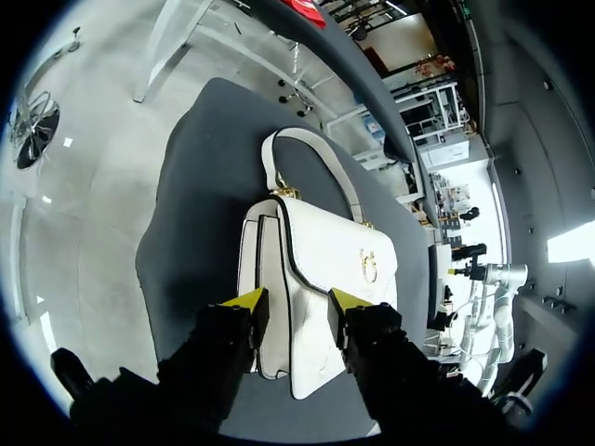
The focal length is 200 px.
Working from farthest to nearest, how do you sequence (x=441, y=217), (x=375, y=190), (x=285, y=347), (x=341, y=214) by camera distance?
1. (x=441, y=217)
2. (x=375, y=190)
3. (x=341, y=214)
4. (x=285, y=347)

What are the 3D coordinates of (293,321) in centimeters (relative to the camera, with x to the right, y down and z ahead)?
(-0.2, 5.9, 10.5)

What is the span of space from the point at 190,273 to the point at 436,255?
6.353 ft

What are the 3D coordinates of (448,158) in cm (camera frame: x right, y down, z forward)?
(380.6, -158.1, 368.7)

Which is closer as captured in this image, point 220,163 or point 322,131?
point 220,163

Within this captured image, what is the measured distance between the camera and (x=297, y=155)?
0.727 ft

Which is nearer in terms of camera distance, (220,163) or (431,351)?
(220,163)

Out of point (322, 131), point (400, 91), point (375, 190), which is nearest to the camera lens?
point (375, 190)

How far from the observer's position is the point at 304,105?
1.593 meters

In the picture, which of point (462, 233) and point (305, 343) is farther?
point (462, 233)

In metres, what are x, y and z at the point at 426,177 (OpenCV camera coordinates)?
(1.332, -0.457, 1.684)

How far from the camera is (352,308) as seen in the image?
88 millimetres

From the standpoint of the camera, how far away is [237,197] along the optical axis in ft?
0.513

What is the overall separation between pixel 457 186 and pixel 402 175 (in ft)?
8.035

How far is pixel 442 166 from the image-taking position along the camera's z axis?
4.085 metres

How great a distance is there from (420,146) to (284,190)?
4.673m

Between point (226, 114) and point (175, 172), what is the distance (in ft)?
0.256

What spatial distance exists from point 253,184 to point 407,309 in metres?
0.560

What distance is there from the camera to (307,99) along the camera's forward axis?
153.2 centimetres

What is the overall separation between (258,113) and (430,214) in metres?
2.058

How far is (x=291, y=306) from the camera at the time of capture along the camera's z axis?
107 mm

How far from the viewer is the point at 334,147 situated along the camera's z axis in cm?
28.9

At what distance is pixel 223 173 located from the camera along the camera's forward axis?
149mm
